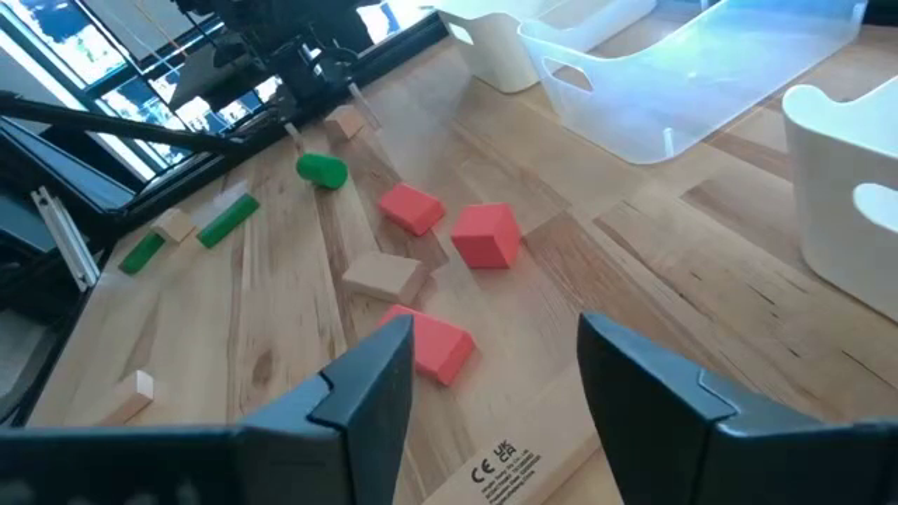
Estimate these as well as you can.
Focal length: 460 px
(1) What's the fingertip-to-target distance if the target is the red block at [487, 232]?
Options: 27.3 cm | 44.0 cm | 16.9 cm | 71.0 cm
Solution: 16.9 cm
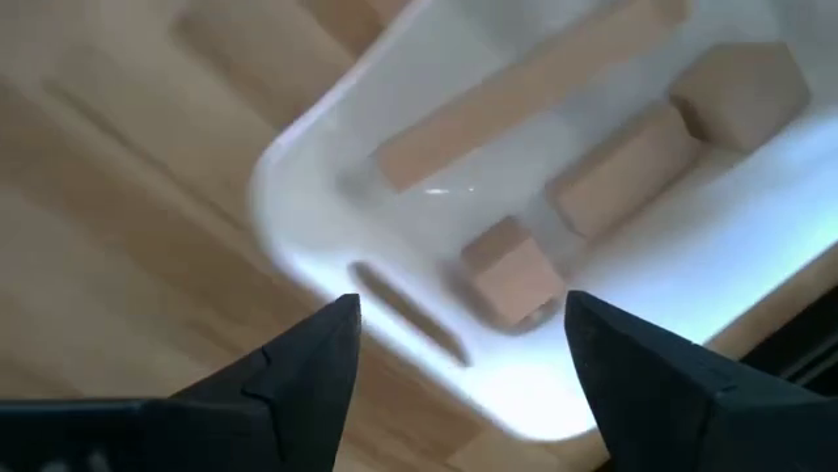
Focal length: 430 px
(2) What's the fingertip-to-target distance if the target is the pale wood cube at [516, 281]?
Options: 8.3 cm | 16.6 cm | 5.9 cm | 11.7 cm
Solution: 11.7 cm
